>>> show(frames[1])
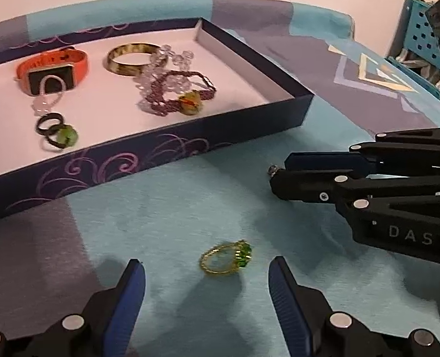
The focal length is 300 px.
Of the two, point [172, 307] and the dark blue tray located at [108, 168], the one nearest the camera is point [172, 307].
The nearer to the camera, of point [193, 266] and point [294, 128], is point [193, 266].
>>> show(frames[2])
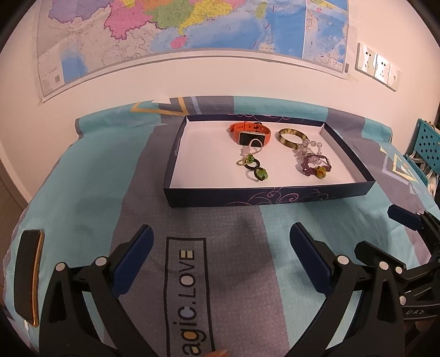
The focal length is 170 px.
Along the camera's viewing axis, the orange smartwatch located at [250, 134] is twenty-six centimetres out.
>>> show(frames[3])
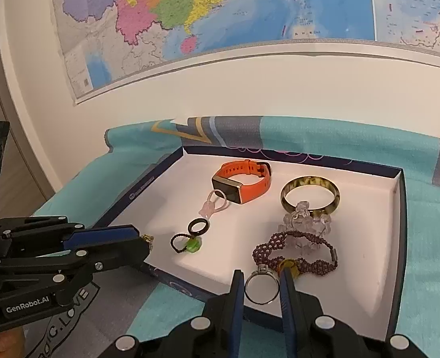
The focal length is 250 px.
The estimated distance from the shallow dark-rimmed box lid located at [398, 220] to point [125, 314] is twenty-six centimetres.
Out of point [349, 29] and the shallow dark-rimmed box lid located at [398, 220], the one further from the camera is point [349, 29].
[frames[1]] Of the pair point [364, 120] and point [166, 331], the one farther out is point [364, 120].
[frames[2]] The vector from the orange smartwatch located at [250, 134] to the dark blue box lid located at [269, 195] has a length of twelve centimetres.
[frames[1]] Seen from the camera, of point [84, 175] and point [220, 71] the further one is point [220, 71].
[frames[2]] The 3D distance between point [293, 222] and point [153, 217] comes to sixteen centimetres.
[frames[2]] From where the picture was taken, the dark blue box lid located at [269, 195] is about eighteen centimetres away.
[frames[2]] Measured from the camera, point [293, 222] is seventeen centimetres away.
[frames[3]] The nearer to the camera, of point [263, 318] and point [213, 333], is point [213, 333].
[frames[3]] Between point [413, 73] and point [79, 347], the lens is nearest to point [79, 347].
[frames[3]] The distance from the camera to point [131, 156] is forty-nine centimetres.
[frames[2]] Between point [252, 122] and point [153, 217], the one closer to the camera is point [153, 217].
